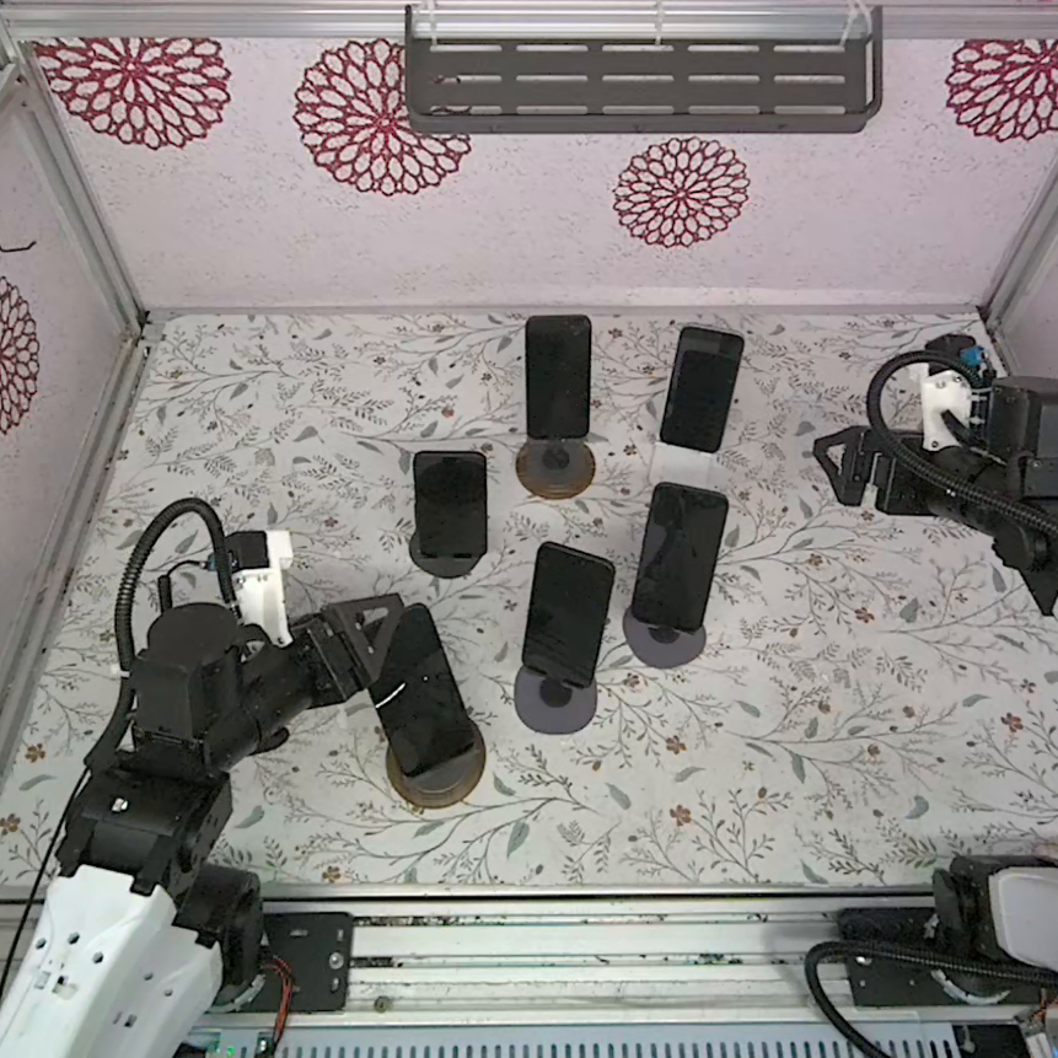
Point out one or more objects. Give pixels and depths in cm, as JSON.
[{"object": "dark left phone stand", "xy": [436, 553], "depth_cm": 96.1}, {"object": "back wooden base stand", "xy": [551, 468], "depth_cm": 107.4}, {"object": "back left black phone", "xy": [557, 345], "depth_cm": 96.4}, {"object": "grey round right stand", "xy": [658, 644], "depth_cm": 93.7}]
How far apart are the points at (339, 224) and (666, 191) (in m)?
0.418
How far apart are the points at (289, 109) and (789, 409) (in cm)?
69.8
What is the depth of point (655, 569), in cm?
87.0
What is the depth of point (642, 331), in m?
1.231
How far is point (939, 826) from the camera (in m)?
0.825
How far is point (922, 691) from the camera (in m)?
0.908
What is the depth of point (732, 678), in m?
0.916
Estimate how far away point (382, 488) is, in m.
1.062
